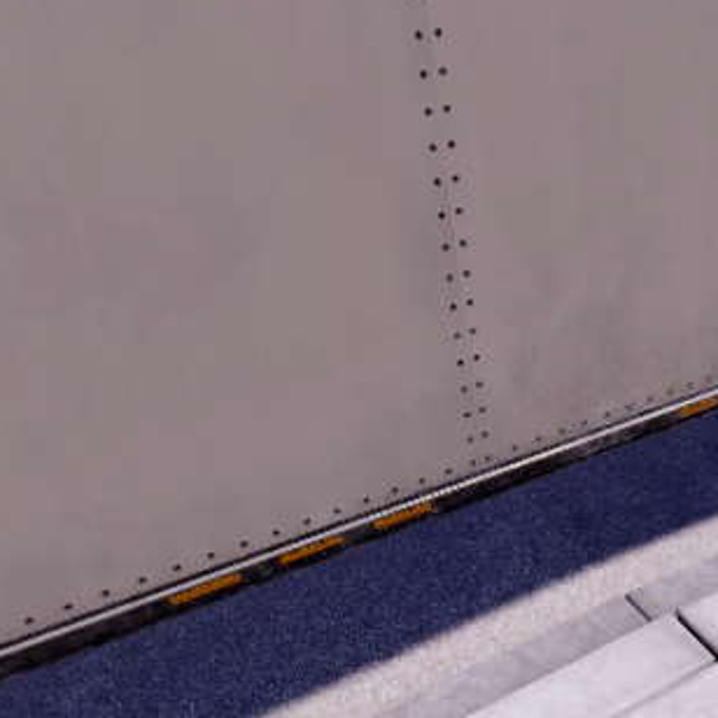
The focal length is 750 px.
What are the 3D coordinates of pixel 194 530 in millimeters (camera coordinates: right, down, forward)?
(-564, 625, 2891)

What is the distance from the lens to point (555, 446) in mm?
3242

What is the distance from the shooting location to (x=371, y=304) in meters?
2.76

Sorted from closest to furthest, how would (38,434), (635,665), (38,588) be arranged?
(38,434) → (38,588) → (635,665)

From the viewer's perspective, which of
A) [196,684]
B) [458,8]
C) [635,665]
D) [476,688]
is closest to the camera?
[458,8]

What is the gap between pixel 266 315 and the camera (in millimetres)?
2667

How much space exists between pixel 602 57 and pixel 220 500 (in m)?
2.15

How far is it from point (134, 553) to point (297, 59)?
1779 mm

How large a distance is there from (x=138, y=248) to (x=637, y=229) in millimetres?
1886

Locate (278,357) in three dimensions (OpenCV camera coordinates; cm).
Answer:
(-26, 0, 273)

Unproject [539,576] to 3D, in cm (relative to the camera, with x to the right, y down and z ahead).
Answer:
(103, 124, 409)

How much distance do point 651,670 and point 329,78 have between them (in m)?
2.68

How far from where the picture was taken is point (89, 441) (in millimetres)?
2662

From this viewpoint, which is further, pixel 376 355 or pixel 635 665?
pixel 635 665

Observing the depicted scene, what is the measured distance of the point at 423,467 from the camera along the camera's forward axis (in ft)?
10.1

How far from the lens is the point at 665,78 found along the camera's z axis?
2.74 meters

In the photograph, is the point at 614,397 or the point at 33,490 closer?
the point at 33,490

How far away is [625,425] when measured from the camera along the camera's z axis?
3.31 m

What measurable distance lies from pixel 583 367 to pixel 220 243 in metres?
1.58

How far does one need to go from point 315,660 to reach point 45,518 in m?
1.81

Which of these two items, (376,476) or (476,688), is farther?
(476,688)

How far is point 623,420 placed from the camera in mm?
3306

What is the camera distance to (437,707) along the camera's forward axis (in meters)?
3.43
